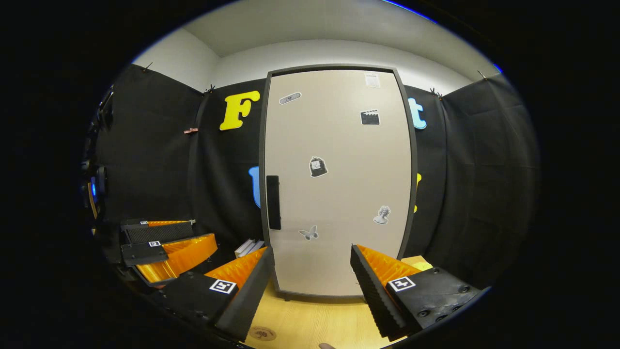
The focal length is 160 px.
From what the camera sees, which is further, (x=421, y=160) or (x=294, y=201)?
(x=421, y=160)

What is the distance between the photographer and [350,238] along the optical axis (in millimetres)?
373

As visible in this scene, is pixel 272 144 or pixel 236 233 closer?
pixel 272 144

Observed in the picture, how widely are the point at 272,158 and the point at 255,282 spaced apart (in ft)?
1.134

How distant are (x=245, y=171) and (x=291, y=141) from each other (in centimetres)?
54.5

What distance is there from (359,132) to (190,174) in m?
1.001

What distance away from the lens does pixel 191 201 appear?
782 mm

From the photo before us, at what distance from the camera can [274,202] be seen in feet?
1.291

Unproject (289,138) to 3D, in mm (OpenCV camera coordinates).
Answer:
(-55, -115, 381)

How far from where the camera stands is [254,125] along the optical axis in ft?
2.690

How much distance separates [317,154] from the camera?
372 mm

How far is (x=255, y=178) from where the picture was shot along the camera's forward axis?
2.668ft

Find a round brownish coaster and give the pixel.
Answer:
(261, 333)

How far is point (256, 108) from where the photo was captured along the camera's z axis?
82.4 cm

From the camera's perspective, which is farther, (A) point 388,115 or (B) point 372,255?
(A) point 388,115

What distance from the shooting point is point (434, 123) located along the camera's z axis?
84.7 cm

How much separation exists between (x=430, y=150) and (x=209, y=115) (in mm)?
1580

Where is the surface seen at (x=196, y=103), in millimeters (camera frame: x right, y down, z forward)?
(-858, -638, 803)
